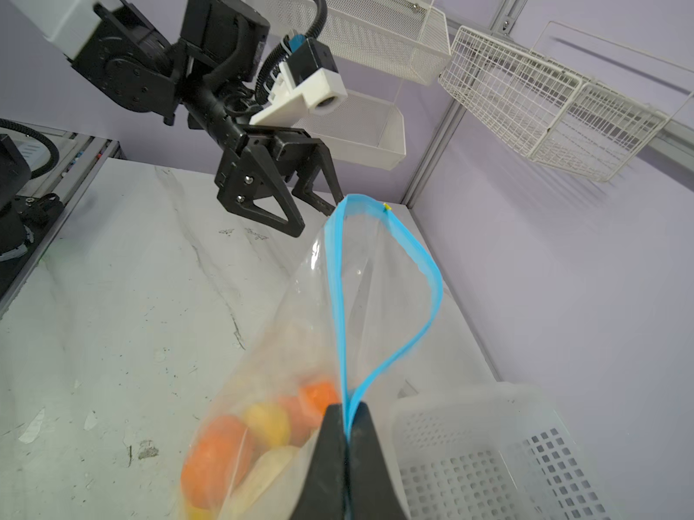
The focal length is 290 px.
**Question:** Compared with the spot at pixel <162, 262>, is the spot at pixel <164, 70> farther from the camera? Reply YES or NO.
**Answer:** NO

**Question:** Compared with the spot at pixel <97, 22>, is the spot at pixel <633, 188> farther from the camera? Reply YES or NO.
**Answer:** YES

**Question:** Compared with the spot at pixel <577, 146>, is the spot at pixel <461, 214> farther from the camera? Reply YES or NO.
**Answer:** YES

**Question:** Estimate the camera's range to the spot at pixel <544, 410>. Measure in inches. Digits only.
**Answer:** 15.5

